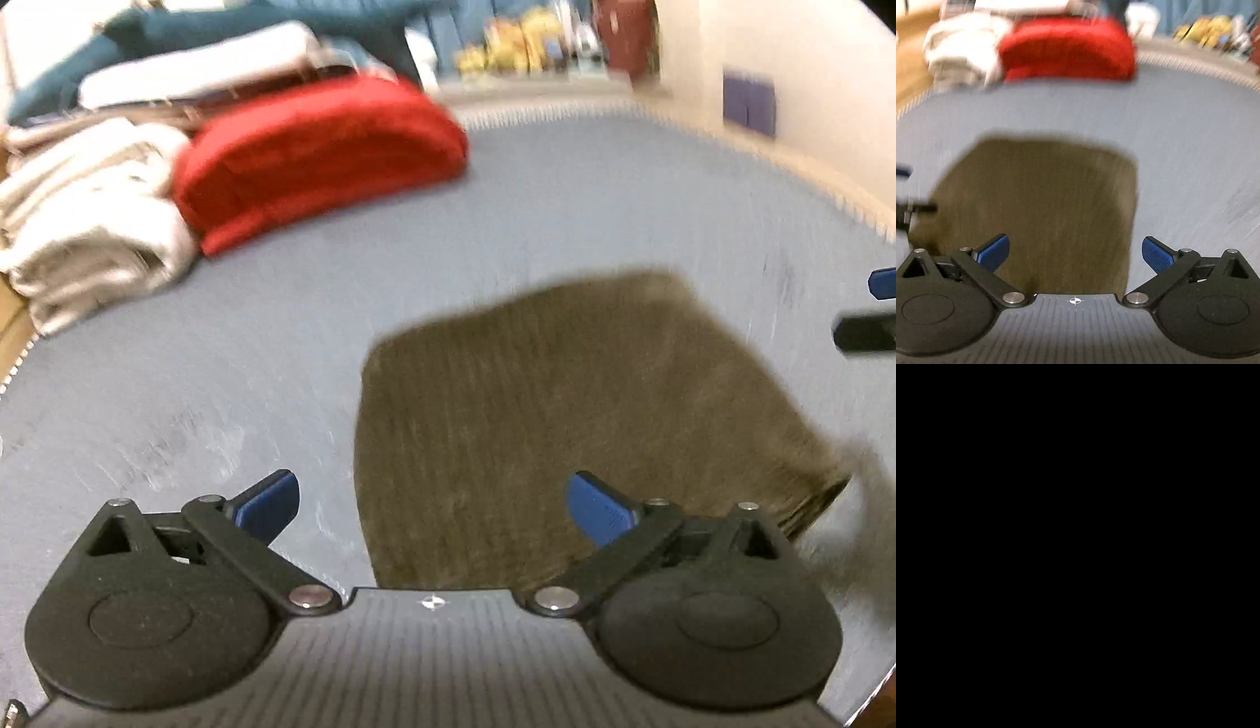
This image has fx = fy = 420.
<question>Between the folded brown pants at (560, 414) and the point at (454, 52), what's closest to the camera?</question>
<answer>the folded brown pants at (560, 414)</answer>
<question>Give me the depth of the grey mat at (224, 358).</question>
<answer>around 47cm</answer>
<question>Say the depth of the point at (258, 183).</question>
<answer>around 66cm</answer>
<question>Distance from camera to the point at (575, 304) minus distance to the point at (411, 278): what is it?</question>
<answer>around -23cm</answer>
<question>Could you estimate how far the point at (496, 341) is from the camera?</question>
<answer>around 30cm</answer>
